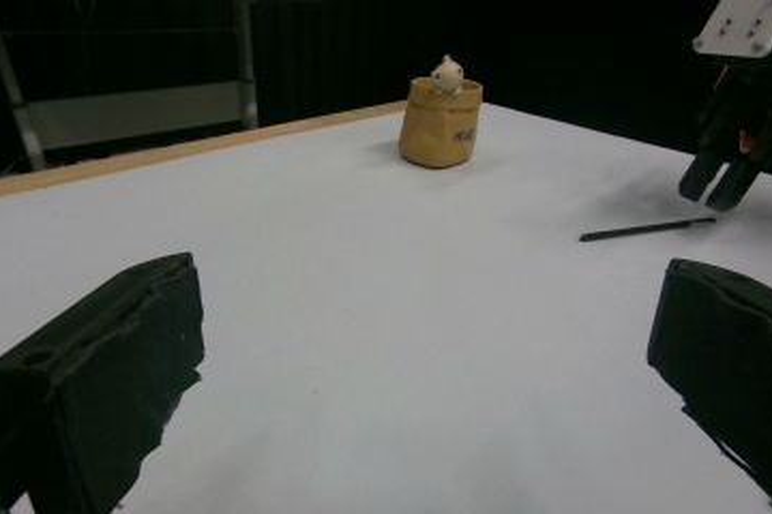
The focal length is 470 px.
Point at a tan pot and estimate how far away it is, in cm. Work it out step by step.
Position in the image: (436, 142)
Opposite edges: (406, 115), (477, 129)
Size in pixels = √((477 − 406)² + (129 − 115)²) = 72 px
Real size ≈ 7.6 cm
Distance from the camera = focal length × real size ÷ size in pixels = 470 × 7.6 ÷ 72 = 49.6 cm
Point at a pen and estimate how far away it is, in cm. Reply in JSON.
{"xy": [644, 230], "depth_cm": 38.6}
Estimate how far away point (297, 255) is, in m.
0.319
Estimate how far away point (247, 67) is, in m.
1.800
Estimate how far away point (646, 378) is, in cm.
24.1
